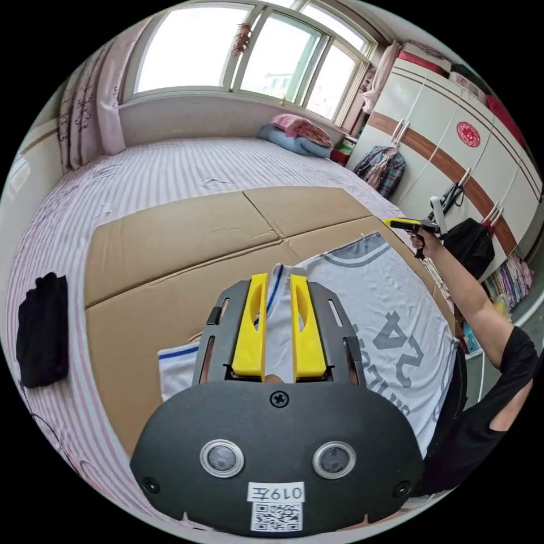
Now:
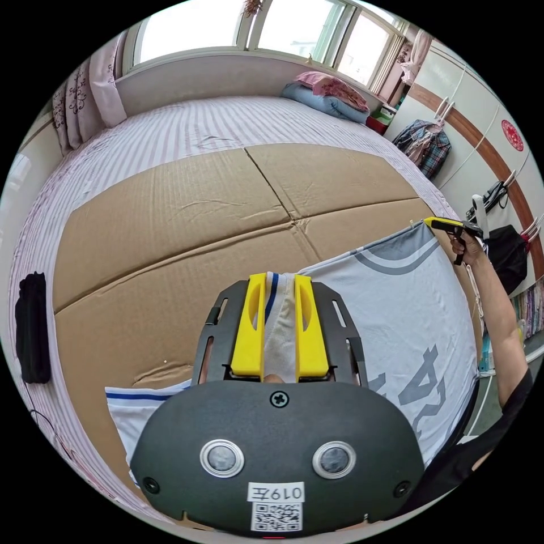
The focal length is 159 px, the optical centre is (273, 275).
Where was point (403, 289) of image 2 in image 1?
[361, 275]
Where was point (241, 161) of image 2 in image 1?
[240, 200]
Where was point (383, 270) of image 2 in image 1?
[344, 264]
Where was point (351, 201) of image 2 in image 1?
[318, 224]
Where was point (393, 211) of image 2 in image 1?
[349, 228]
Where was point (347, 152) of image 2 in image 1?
[313, 188]
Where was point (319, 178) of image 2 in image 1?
[295, 211]
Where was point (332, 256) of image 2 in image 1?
[308, 257]
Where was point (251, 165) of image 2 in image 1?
[249, 204]
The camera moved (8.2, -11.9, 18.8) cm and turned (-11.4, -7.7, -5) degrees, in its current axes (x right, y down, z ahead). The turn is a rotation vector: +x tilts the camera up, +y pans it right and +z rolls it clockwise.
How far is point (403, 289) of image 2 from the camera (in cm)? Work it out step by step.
Match in image 1: (361, 275)
Lens distortion: too large to triangulate
Depth by eye: about 36.1 cm
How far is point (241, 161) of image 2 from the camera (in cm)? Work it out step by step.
Match in image 1: (240, 200)
Lens distortion: too large to triangulate
Depth by eye: about 43.9 cm
